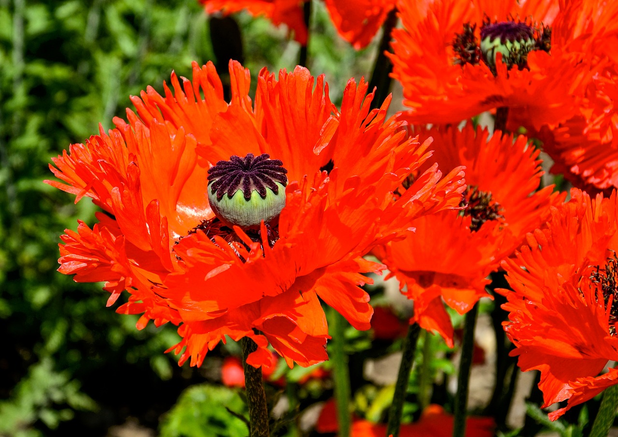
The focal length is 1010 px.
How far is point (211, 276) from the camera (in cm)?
28.0
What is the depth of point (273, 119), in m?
0.332
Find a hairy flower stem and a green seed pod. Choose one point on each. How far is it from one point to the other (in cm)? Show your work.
Hairy flower stem: at (402, 380), depth ≈ 35.8 cm
Green seed pod: at (247, 190), depth ≈ 31.3 cm
Gap in the image plane ≈ 8.5 cm
Depth gap = 35.8 − 31.3 = 4.5 cm
Distance = √(gap in the image plane² + depth gap²) = √(8.5² + 4.5²) = 9.6 cm
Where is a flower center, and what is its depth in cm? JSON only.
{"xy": [501, 42], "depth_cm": 35.9}
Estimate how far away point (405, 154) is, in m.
0.308
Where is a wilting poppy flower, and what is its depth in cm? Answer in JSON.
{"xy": [246, 185], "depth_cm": 31.4}
